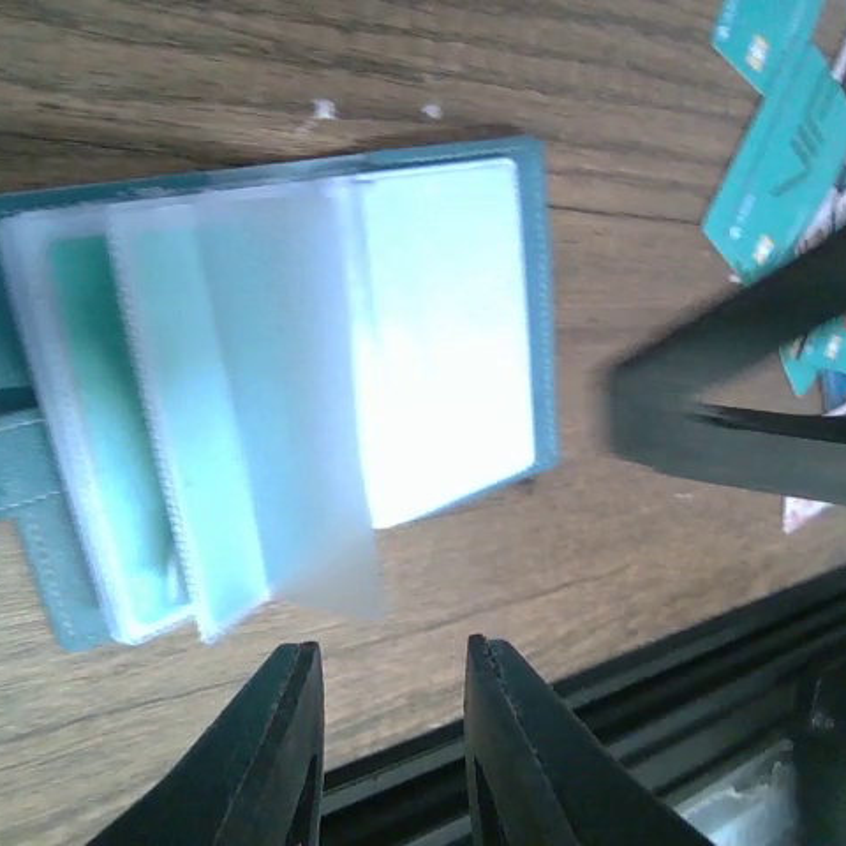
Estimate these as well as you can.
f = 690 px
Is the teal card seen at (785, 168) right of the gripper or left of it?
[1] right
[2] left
1

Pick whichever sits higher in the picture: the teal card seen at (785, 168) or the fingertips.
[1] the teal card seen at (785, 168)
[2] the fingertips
1

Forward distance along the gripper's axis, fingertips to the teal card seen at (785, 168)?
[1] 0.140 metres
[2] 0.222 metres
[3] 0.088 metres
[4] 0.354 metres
2

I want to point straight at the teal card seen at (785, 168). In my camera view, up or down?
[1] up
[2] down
1

